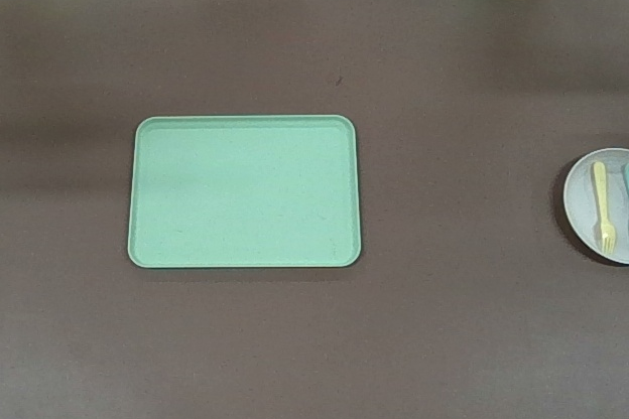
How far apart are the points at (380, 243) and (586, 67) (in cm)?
51.0
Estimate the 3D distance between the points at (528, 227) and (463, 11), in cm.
42.4
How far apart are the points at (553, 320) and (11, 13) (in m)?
1.102
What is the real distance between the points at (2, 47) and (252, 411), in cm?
79.4
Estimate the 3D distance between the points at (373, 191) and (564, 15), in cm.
51.5
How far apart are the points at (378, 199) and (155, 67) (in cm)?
46.9
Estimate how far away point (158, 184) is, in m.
1.138
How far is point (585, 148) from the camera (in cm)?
115.0
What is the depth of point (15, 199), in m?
1.139
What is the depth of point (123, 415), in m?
1.012
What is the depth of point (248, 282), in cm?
107.8
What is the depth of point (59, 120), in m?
1.190
